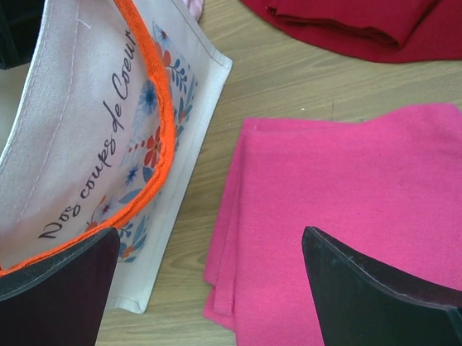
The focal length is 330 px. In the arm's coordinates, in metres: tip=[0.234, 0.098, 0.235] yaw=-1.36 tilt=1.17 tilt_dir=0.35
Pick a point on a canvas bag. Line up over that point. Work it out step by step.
Canvas bag: at (118, 99)
Spot straight below the gripper: (277, 261)
Offset right in the picture: about -0.086 m
Offset up in the picture: about 0.111 m
Picture right, in the arm's axes = (cos(yaw), sin(yaw)) = (cos(-1.36), sin(-1.36)) = (0.209, -0.978)
Picture up, in the arm's axes = (-sin(yaw), cos(yaw)) = (0.978, 0.209)
Move = offset right * picture right + offset up * picture up = -0.086 * (0.209, -0.978) + 0.111 * (0.978, 0.209) = (0.091, 0.107) m
Goal = tip + move = (0.234, 0.098) + (0.091, 0.107) = (0.325, 0.205) m
Distance to move = sqrt(0.091^2 + 0.107^2) = 0.140 m
Lined up before moving (within 0.02 m)? 0.140 >= 0.02, so no
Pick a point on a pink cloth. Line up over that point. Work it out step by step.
Pink cloth: at (391, 183)
Spot straight below the gripper: (277, 261)
Offset right in the picture: about 0.112 m
Offset up in the picture: about 0.070 m
Picture right, in the arm's axes = (cos(yaw), sin(yaw)) = (cos(-1.36), sin(-1.36)) = (0.209, -0.978)
Picture up, in the arm's axes = (-sin(yaw), cos(yaw)) = (0.978, 0.209)
Move = offset right * picture right + offset up * picture up = 0.112 * (0.209, -0.978) + 0.070 * (0.978, 0.209) = (0.092, -0.095) m
Goal = tip + move = (0.234, 0.098) + (0.092, -0.095) = (0.326, 0.003) m
Distance to move = sqrt(0.092^2 + (-0.095)^2) = 0.132 m
Lined up before moving (within 0.02 m)? 0.132 >= 0.02, so no
